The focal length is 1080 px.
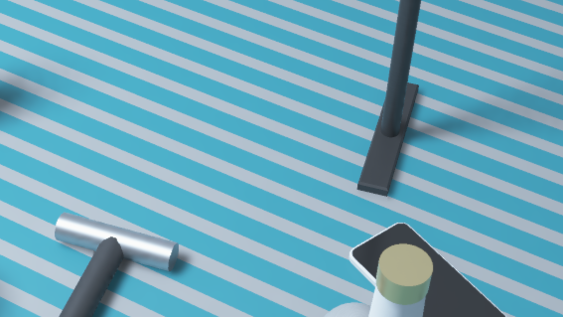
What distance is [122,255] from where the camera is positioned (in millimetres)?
959

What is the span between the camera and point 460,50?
1201mm

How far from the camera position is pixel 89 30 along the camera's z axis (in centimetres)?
120.0

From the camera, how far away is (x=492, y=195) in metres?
1.05

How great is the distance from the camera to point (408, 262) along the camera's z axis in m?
0.60

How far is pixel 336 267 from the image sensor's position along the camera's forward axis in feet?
3.21

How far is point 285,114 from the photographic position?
1.12 metres

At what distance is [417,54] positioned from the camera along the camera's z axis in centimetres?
119.3

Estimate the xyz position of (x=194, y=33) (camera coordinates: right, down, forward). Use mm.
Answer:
(-98, -140, 1204)

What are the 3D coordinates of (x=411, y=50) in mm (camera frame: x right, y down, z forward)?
(121, -101, 1005)

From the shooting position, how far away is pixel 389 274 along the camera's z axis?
1.944 ft
